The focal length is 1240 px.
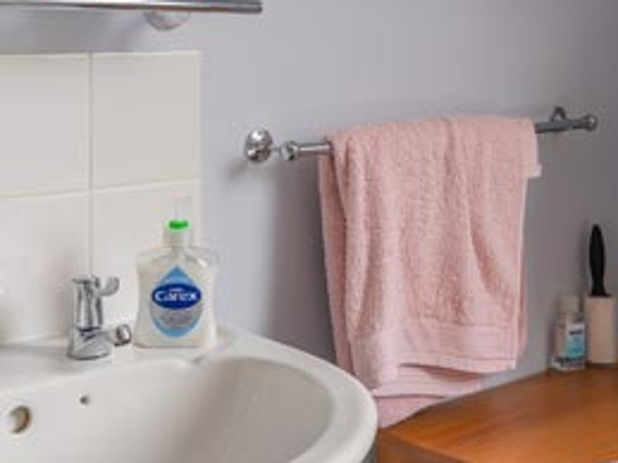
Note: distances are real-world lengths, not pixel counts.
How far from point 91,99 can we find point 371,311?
0.48m

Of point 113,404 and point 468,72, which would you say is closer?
point 113,404

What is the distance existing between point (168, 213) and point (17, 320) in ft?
0.75

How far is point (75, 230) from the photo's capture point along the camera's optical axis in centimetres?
145

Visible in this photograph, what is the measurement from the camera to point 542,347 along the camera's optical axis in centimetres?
204

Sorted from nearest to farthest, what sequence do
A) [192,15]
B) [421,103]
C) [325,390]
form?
[325,390], [192,15], [421,103]

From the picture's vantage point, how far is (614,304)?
2.05 meters

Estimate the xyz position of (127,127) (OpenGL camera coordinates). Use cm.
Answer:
(-22, 12, -148)

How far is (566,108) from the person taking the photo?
204 centimetres

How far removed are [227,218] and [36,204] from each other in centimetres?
27

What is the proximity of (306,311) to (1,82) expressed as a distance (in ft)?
1.82

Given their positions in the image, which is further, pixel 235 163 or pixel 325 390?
pixel 235 163

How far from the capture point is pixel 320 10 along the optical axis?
1665mm

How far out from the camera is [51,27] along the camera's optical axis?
1.40m

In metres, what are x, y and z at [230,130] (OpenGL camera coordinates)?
(-0.10, 0.13, -1.59)

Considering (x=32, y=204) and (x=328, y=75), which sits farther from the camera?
(x=328, y=75)

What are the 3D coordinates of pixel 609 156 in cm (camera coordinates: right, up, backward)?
(52, 13, -213)

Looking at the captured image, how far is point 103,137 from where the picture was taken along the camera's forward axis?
147 cm

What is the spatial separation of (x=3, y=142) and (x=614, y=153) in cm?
116

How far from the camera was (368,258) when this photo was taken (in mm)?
1661

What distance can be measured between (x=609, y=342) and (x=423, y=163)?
568 millimetres

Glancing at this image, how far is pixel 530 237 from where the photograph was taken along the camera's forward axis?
1999 mm

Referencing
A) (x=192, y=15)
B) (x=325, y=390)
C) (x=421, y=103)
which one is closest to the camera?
(x=325, y=390)
